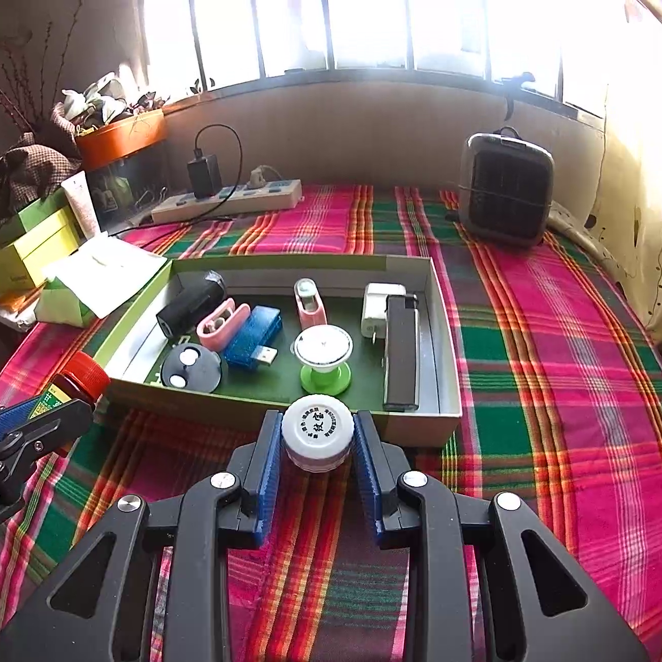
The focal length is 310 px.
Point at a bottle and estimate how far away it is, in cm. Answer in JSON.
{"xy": [77, 380], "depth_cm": 13.1}
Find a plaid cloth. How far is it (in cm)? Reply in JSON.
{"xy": [546, 357], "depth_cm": 20.2}
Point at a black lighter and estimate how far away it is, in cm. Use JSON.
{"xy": [402, 352], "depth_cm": 19.2}
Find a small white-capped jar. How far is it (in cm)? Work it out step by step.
Position in the image: (316, 433)
Edges: (317, 394), (317, 472)
Span in the image = 472 - 394 = 78 px
True span: about 3.0 cm
Distance = focal length * true span / span in the image = 310 * 3.0 / 78 = 11.9 cm
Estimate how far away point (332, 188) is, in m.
0.495
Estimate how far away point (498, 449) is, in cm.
15.7
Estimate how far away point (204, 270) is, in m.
0.284
